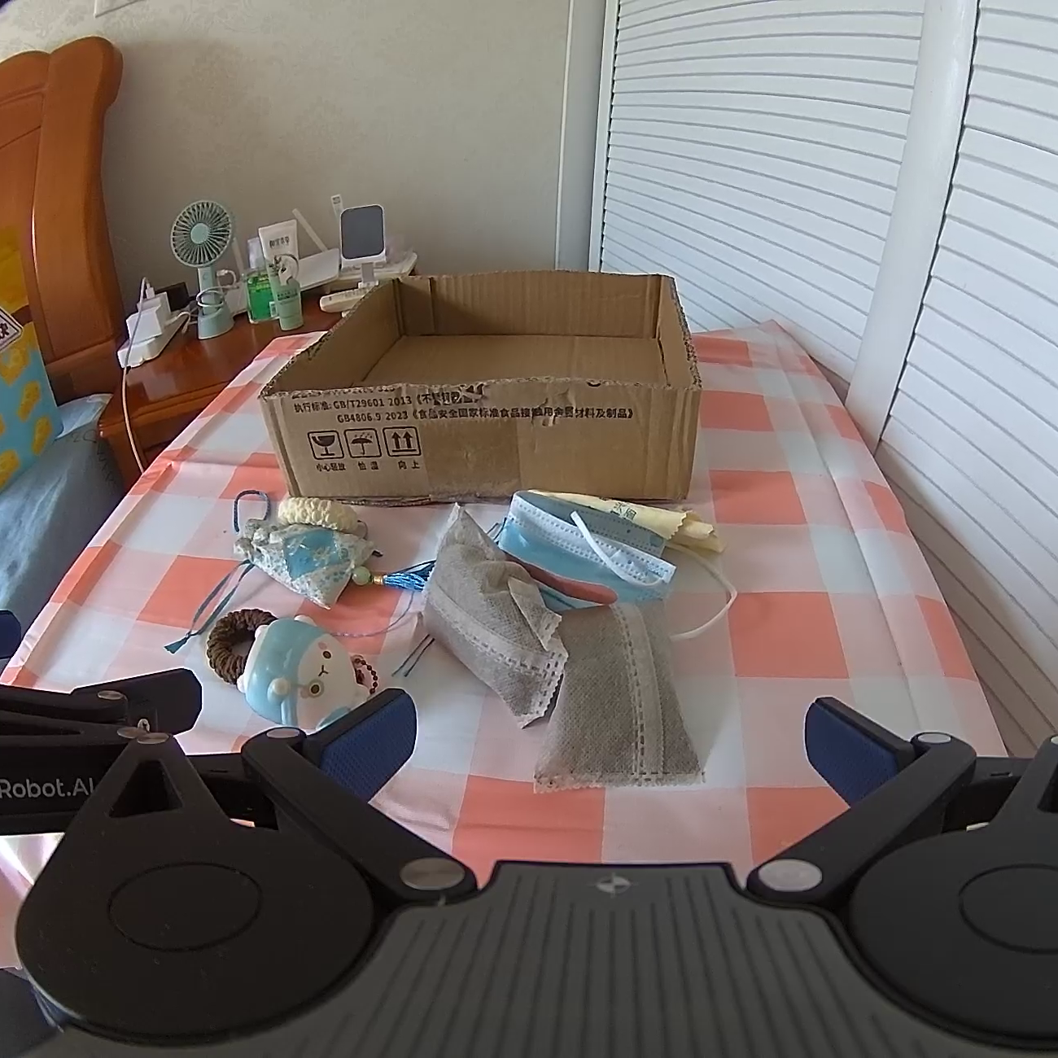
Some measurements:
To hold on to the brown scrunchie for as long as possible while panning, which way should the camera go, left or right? left
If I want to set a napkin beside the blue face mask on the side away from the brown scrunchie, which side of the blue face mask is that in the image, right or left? right
